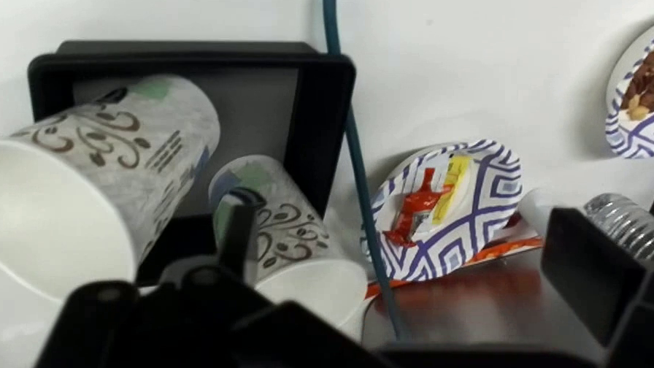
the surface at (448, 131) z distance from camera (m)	0.45
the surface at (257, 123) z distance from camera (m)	0.36
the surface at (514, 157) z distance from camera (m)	0.44
